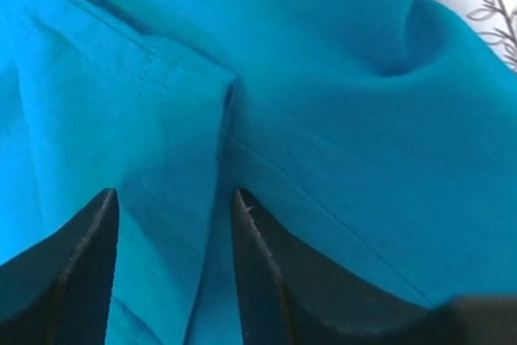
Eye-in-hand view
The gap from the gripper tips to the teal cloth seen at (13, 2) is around 0.07 metres.
